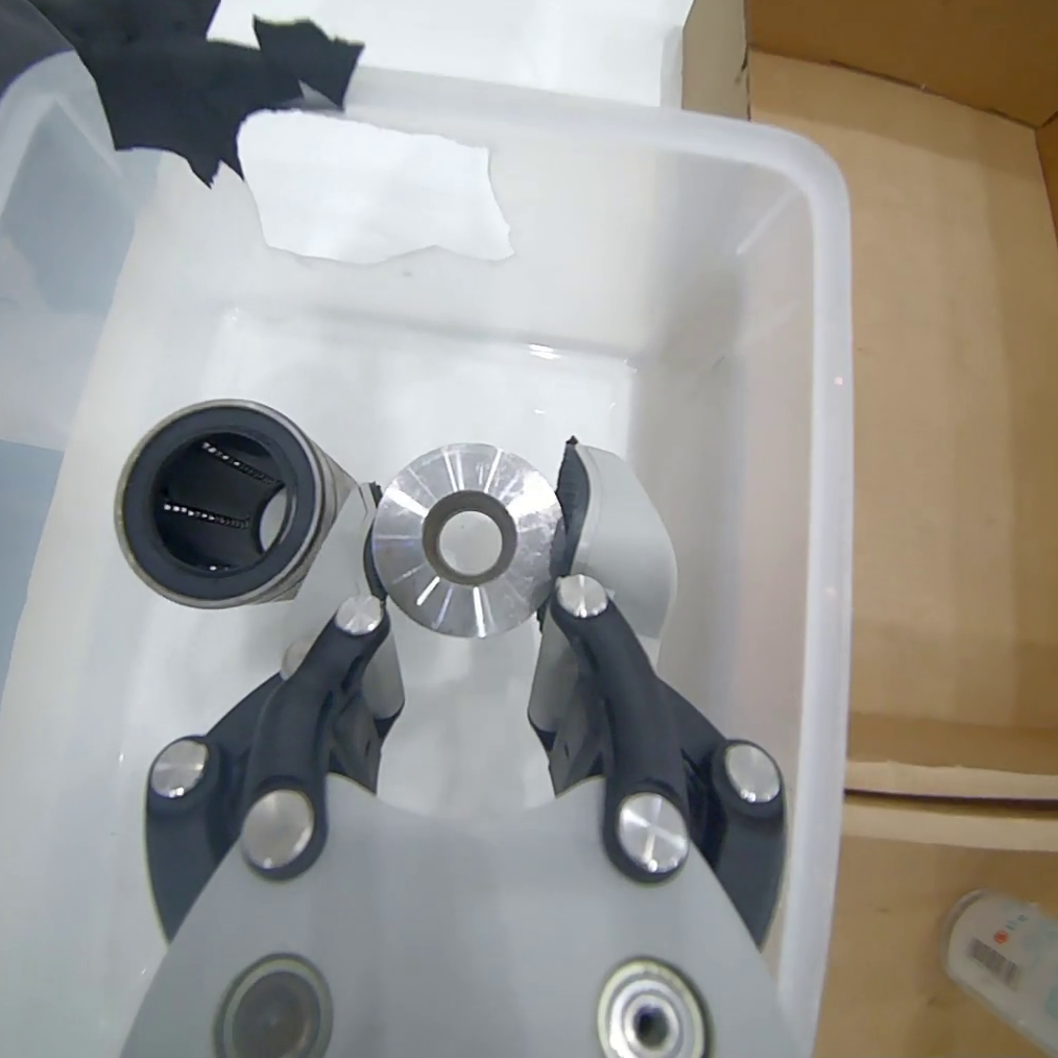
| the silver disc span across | 3.9cm |
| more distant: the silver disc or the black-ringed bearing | the black-ringed bearing |
